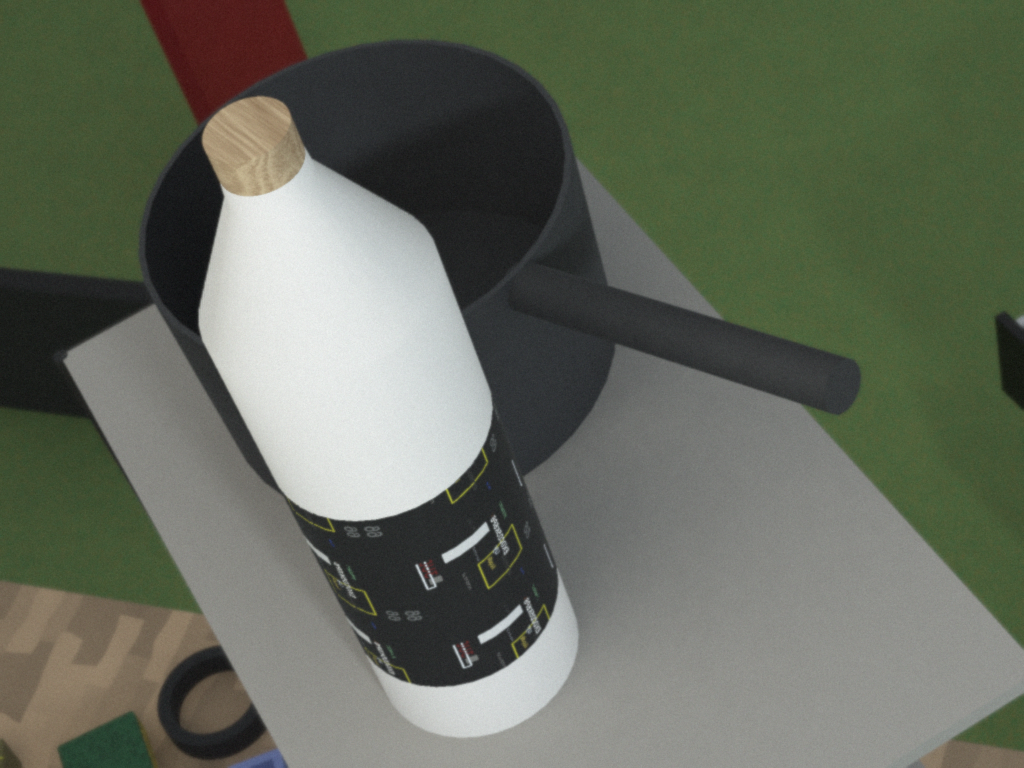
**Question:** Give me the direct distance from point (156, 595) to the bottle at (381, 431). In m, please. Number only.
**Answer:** 2.28

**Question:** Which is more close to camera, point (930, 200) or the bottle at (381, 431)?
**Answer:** bottle at (381, 431)

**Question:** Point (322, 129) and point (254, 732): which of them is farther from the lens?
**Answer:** point (254, 732)

